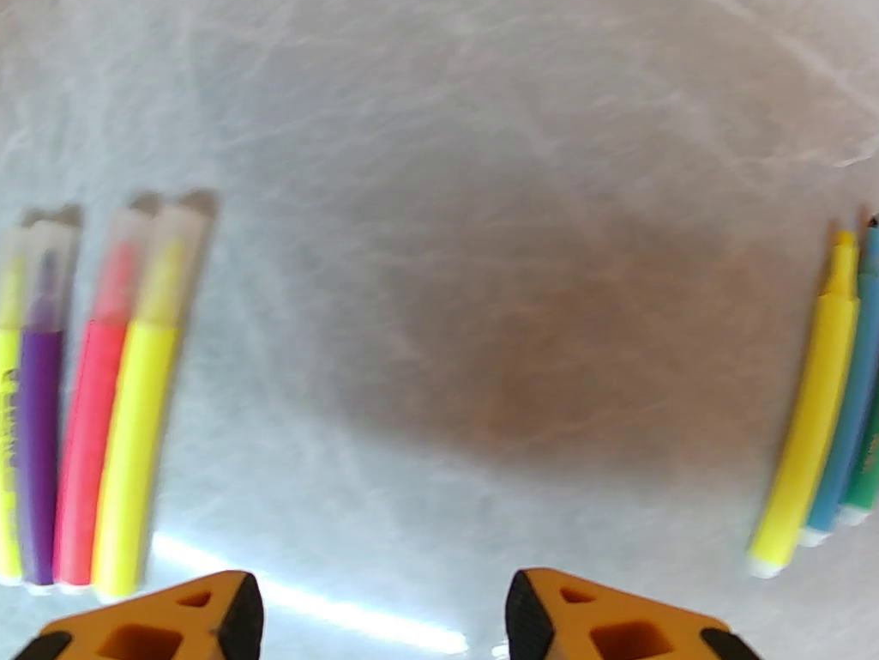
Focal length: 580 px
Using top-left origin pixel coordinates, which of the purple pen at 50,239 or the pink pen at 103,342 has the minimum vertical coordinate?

the purple pen

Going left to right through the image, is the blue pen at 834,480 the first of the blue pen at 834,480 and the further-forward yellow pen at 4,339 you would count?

no

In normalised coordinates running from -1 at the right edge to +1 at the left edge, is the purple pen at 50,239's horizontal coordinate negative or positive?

positive

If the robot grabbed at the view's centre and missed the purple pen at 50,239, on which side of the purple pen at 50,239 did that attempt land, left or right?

right

